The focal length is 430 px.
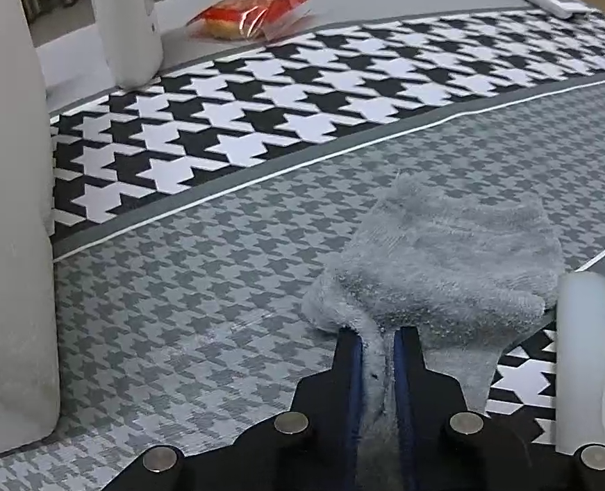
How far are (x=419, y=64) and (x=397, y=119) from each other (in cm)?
6.6

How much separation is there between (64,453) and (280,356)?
0.275 ft

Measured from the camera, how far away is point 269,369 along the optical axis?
132mm

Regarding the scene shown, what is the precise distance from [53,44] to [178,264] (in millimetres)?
315

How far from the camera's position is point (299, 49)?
0.262 m

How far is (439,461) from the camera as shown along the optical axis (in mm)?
69

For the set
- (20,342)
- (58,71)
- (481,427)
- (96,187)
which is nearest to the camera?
(481,427)

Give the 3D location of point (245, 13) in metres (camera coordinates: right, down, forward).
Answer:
(-0.045, -0.158, 0.263)

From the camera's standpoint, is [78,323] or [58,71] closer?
[78,323]

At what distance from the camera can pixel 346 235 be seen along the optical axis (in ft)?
0.535

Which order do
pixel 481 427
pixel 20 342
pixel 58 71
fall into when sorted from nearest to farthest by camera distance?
1. pixel 481 427
2. pixel 20 342
3. pixel 58 71

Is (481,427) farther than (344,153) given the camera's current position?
No

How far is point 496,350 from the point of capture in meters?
0.127

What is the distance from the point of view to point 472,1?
1.075ft

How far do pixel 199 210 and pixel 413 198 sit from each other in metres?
0.088

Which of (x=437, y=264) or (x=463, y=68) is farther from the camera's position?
(x=463, y=68)

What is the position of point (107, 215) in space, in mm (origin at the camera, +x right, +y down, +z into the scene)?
(-89, -12, 179)

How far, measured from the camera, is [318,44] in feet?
0.869

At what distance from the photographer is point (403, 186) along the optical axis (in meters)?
0.164

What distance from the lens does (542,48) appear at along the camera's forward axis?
268mm

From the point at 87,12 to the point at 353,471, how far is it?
3.382 m

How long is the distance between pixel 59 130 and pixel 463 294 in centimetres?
24.1

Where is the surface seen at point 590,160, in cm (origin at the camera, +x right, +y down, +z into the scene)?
(14.9, -4.4, 18.4)
